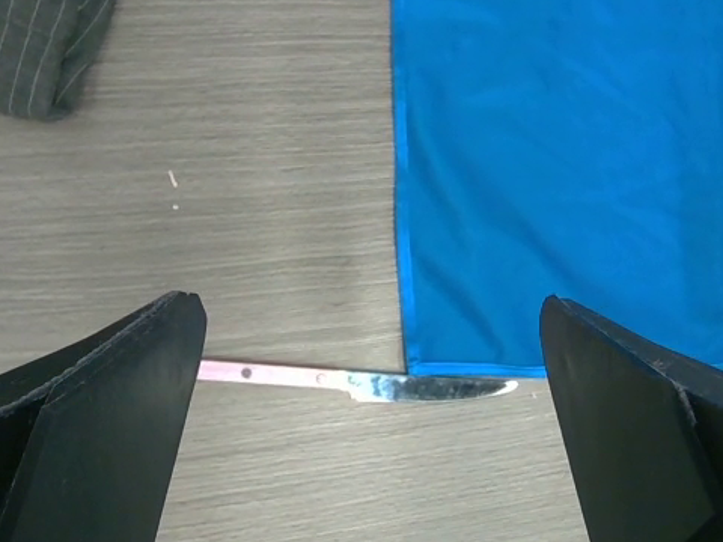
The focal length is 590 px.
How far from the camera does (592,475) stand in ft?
0.382

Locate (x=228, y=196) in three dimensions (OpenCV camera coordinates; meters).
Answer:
(-0.084, -0.047, 0.375)

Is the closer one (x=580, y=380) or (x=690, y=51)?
(x=580, y=380)

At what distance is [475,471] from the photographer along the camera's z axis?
394 mm

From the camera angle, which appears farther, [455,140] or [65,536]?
[455,140]

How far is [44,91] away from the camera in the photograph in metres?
0.324

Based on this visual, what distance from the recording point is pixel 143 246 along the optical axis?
1.205 ft

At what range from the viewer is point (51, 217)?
0.360 m

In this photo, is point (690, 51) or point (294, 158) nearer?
point (294, 158)

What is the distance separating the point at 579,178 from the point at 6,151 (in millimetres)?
369

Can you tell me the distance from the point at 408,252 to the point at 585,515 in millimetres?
275

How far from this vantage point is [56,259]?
36.0cm

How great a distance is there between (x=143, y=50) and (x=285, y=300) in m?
0.181

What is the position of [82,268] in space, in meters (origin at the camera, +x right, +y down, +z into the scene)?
(-0.168, -0.002, 0.362)

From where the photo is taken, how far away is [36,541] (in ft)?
0.267

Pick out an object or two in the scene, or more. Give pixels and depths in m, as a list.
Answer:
- napkin [481, 274]: 0.395 m
- hem [428, 368]: 0.388 m

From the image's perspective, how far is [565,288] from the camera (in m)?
0.404

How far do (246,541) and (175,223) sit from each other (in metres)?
0.201
